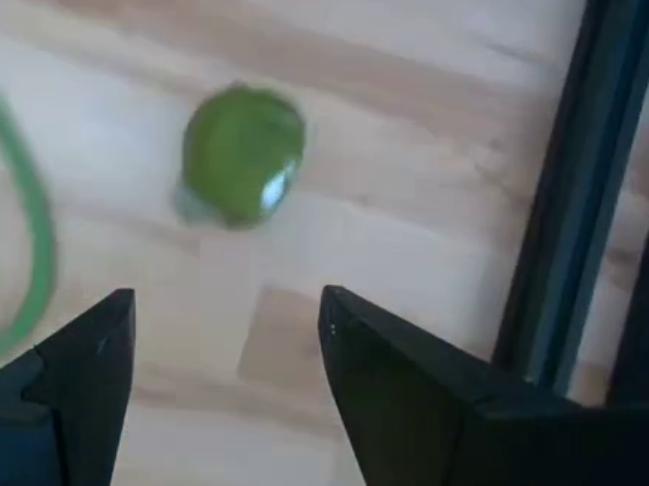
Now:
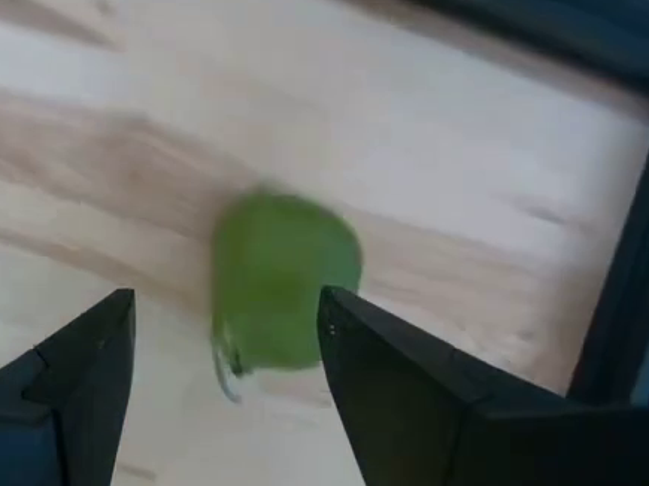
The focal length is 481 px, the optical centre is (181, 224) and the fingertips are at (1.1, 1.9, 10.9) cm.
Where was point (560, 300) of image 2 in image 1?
[521, 118]
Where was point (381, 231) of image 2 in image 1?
[371, 61]
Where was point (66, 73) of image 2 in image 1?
out of view
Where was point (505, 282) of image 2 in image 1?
[474, 102]
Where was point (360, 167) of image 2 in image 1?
[354, 14]
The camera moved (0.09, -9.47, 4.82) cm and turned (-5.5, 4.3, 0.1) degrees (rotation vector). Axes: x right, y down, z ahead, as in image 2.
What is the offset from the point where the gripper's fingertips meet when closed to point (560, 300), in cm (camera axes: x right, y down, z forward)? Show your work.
Match in image 1: (521, 118)
Lens distortion: small
With the camera's turn undone = (521, 118) rotated by (5.5, -4.3, -0.1) degrees = (477, 74)
Parallax in y = 74 - 300 = -226 px
Pixels from centre = 74 - 224 = -150 px
Depth = (focal length * move down - pixels from centre * move ahead) / parallax = (481 * (-9.47) - (-150) * 4.82) / (-226) = (-4555.07 - (-723)) / (-226) = -3832.07 / (-226) = 17.0 cm
Right of the camera ~ 13.6 cm
Down from the camera ~ 2.7 cm
Offset = (right, down, depth) - fingertips = (13.6, 2.7, 17.0) - (1.1, 1.9, 10.9) = (12.5, 0.8, 6.1) cm
If I closed now, would that point be between the fingertips? no
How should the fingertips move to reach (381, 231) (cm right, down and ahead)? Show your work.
Match in image 1: (371, 61)
Lens distortion: small
With the camera's turn undone = (371, 61) rotated by (5.5, -4.3, -0.1) degrees = (336, 13)
Parallax in y = 13 - 231 = -218 px
Pixels from centre = 13 - 224 = -211 px
Depth = (focal length * move down - pixels from centre * move ahead) / parallax = (481 * (-9.47) - (-211) * 4.82) / (-218) = (-4555.07 - (-1017.02)) / (-218) = -3538.05 / (-218) = 16.2 cm
Right of the camera = (x - centre x) * depth / focal length = (381 - 181) * 16.2 / 481 = 6.7 cm
Down from the camera = (y - centre y) * depth / focal length = (231 - 224) * 16.2 / 481 = 0.2 cm
Offset = (right, down, depth) - fingertips = (6.7, 0.2, 16.2) - (1.1, 1.9, 10.9) = (5.6, -1.7, 5.3) cm
If I closed now, would that point be between the fingertips? no
